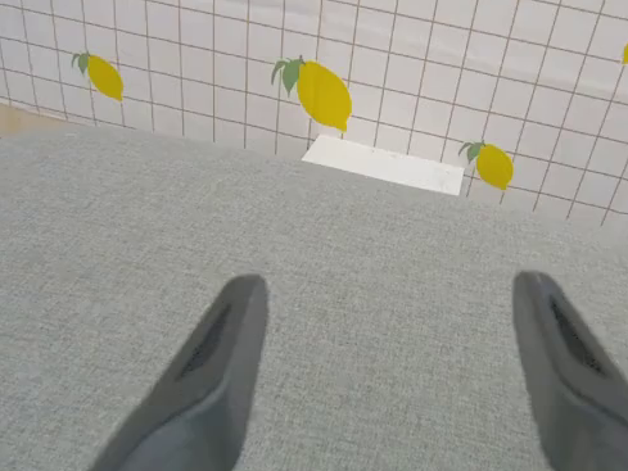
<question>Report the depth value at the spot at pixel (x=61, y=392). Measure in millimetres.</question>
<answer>roughly 237 mm</answer>
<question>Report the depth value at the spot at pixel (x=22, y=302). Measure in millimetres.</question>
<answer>roughly 279 mm</answer>
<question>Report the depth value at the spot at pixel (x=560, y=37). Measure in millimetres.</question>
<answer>roughly 774 mm</answer>
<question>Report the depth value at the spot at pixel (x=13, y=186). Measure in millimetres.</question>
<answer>roughly 367 mm</answer>
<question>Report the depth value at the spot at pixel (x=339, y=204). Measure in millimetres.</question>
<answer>roughly 364 mm</answer>
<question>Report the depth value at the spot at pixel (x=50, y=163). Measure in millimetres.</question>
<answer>roughly 392 mm</answer>
